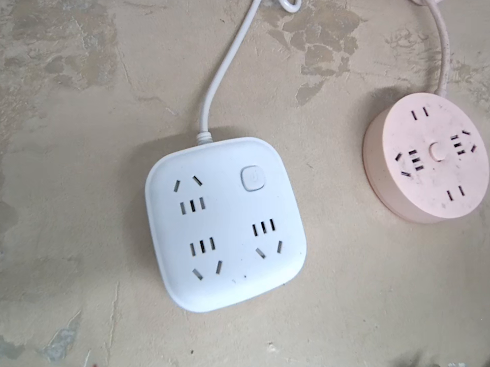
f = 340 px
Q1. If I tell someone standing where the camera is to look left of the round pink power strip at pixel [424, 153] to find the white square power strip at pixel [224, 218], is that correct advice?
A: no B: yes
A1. B

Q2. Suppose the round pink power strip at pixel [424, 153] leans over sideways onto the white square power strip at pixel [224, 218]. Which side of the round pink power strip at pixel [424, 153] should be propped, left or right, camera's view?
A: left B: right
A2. A

